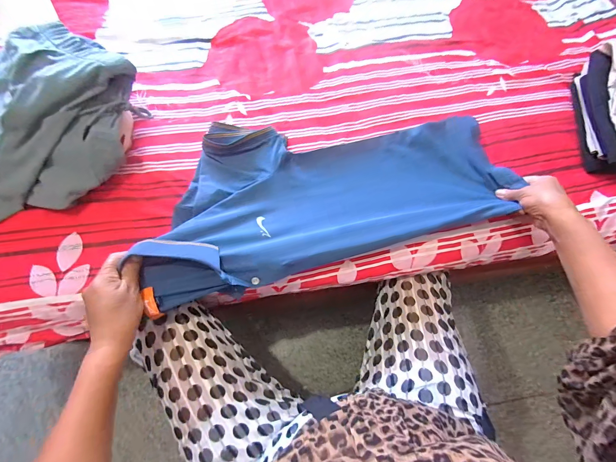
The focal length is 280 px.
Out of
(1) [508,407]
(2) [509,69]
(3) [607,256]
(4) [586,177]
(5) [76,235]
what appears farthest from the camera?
(1) [508,407]

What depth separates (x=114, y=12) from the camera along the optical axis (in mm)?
686

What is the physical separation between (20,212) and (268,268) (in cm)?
43.9

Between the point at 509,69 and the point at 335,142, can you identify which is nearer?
the point at 335,142

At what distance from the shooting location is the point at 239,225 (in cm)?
45.8

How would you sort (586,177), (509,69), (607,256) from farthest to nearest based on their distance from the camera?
(509,69) > (586,177) > (607,256)

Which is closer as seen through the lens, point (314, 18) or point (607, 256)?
point (607, 256)

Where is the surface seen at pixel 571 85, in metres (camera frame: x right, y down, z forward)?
(0.592, -0.327, 0.629)

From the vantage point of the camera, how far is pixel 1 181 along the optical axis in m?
0.452

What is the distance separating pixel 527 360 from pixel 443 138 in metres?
0.754

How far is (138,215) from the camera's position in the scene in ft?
1.597

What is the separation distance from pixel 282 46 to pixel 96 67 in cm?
39.1

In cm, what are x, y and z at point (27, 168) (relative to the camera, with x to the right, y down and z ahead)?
(-44.9, -10.0, 44.9)

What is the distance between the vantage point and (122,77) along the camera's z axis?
0.470 metres

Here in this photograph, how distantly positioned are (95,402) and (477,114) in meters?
0.772

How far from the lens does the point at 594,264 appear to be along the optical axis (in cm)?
36.6

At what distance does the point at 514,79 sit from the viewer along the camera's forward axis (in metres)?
0.626

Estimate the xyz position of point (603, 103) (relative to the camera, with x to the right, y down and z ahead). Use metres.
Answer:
(0.583, -0.252, 0.553)

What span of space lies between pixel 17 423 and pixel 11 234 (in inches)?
28.82

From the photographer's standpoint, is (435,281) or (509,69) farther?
(509,69)

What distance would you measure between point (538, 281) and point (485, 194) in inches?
24.09

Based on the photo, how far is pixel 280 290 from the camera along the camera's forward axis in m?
0.495

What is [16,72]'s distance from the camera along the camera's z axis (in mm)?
453
